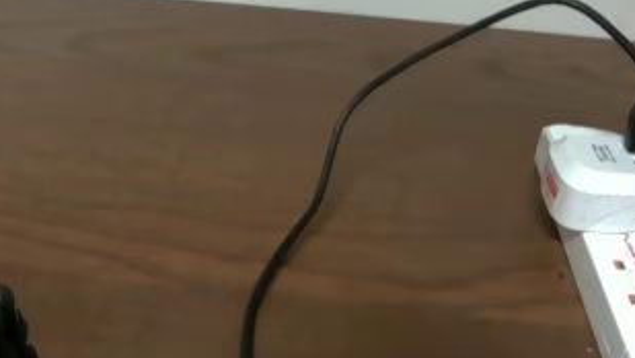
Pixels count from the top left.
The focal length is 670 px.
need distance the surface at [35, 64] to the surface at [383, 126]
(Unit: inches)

10.5 inches

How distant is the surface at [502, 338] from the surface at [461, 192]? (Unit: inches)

4.3 inches

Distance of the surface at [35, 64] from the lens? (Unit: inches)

19.9 inches

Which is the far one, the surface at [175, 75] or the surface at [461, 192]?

The surface at [175, 75]

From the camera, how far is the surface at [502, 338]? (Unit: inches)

12.3 inches

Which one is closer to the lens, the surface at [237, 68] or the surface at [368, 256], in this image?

The surface at [368, 256]

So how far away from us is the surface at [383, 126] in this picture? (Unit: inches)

17.9 inches

